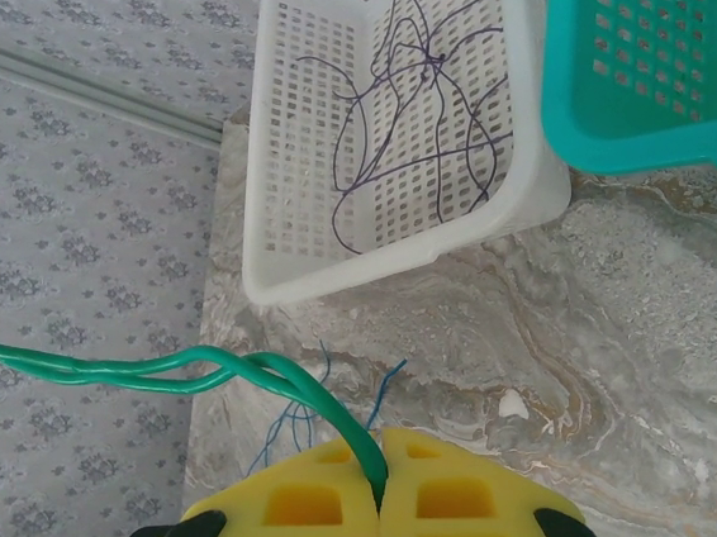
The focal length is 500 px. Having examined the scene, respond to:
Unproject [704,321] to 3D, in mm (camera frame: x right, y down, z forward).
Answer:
(167, 25, 232)

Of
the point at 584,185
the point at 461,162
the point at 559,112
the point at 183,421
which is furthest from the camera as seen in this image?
the point at 183,421

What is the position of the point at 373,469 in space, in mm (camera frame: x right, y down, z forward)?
(2, 30, 73)

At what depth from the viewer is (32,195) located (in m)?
0.68

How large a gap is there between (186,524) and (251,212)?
35.7cm

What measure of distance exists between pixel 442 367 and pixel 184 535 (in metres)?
0.31

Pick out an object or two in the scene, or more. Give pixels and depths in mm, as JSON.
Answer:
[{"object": "white basket", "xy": [383, 270], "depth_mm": 265}]

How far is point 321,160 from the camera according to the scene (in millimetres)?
443

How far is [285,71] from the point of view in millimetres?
450

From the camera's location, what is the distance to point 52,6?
0.59 meters

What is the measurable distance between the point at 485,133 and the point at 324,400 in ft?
1.02

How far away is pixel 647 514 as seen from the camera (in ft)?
0.78

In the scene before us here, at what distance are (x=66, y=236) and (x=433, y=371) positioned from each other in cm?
58.0

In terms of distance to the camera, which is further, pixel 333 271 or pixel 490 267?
pixel 490 267

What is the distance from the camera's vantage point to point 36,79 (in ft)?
2.25

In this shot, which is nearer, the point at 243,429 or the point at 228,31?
the point at 243,429

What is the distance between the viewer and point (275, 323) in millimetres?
555

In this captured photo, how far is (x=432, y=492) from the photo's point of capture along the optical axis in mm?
71
